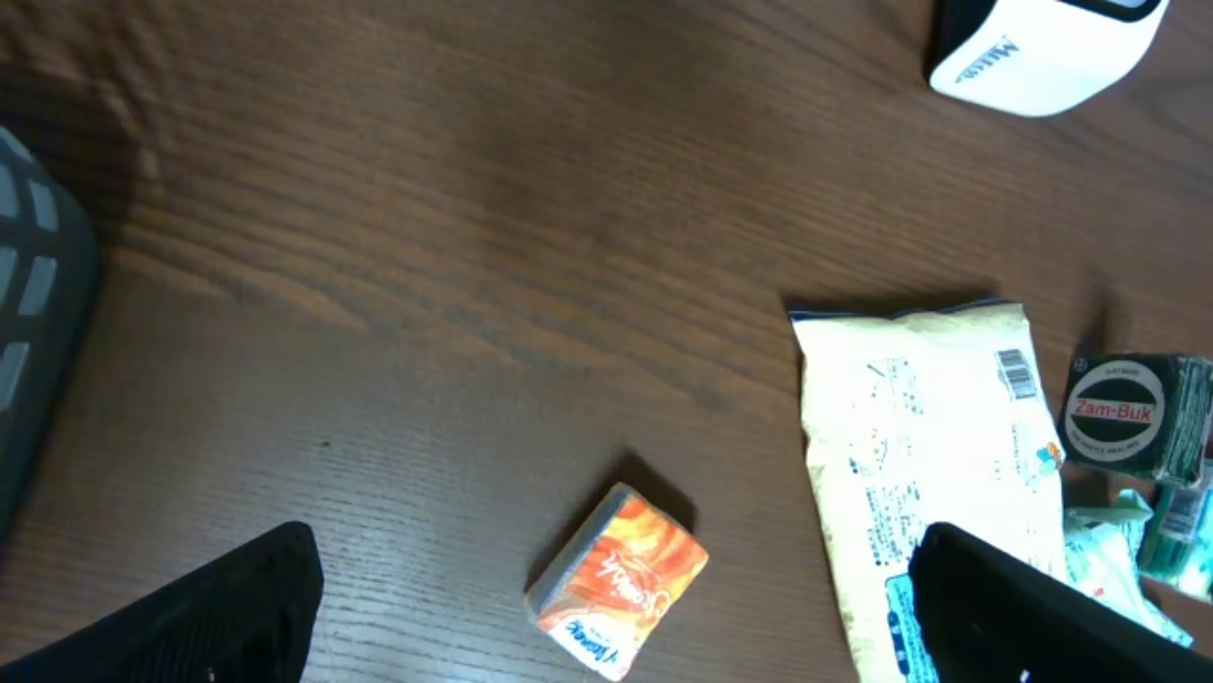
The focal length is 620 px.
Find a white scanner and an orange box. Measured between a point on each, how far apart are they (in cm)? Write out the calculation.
White scanner: at (1030, 54), depth ≈ 30.0 cm
Orange box: at (630, 562), depth ≈ 27.6 cm
Gap across the image ≈ 31.2 cm
Depth gap = 30.0 - 27.6 = 2.4 cm
Total distance = √(gap across the image² + depth gap²) = √(31.2² + 2.4²) = 31.3 cm
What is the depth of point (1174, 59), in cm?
37.4
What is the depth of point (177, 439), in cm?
26.8
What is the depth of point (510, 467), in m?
0.30
